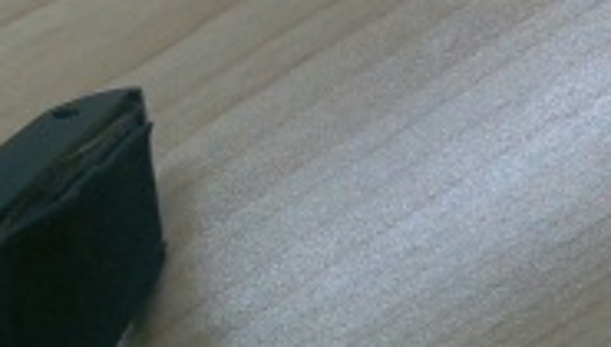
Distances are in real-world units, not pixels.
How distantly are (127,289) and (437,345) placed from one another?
0.136 feet

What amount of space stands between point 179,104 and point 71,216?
0.042 metres

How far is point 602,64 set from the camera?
0.110 meters

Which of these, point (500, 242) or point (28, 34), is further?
point (28, 34)

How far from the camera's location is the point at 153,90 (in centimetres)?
11.8

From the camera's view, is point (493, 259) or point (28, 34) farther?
point (28, 34)

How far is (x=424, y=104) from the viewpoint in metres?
0.111

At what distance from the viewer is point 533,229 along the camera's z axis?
0.102 metres

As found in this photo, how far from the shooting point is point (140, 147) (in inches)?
3.56

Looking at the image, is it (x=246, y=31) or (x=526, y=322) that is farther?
(x=246, y=31)

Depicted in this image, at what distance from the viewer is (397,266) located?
10.3cm

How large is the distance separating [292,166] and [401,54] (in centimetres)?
2.5

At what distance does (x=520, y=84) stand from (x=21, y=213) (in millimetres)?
74

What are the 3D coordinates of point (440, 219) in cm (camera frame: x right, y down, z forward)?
(2.0, 0.7, 10.5)

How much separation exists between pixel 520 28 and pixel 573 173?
0.086ft

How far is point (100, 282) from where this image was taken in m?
0.084

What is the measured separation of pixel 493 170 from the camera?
4.18 inches

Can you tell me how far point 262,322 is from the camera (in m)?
0.103

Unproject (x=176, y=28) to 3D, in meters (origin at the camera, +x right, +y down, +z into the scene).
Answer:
(-0.021, -0.024, 0.121)

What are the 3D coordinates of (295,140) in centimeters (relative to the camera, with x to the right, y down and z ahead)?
(-0.1, -0.5, 11.2)

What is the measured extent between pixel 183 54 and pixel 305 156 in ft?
0.089
